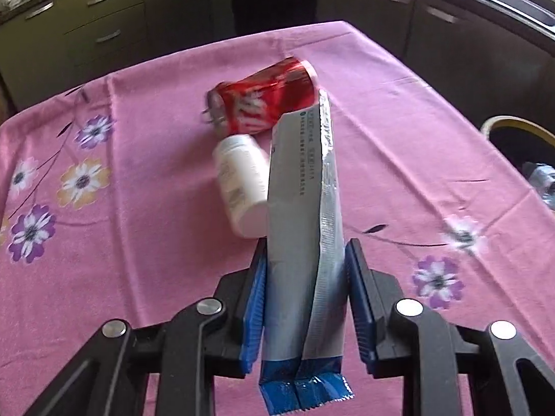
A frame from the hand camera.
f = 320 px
1. Which statement about distance from the camera is false: the white-and-blue wrapper is nearer or the white bottle at (243, 167) is nearer?
the white bottle is nearer
2. If the photo is rotated 90 degrees clockwise, which ends up farther left: the white-and-blue wrapper or the white bottle at (243, 167)?
the white-and-blue wrapper
3. If a second camera were placed far out along the first camera's view direction, facing back at it, which object would it see as closer, the white-and-blue wrapper or the white bottle at (243, 167)?
the white bottle
